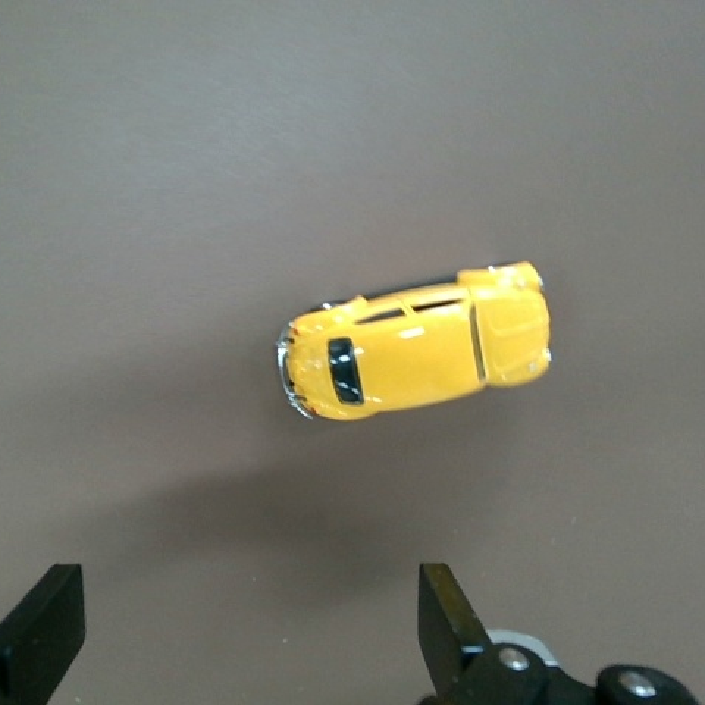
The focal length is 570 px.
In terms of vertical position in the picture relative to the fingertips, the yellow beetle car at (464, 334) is further up.
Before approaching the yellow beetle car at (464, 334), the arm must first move 7.5 cm right and 6.7 cm up.
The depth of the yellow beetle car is 20.9 cm.
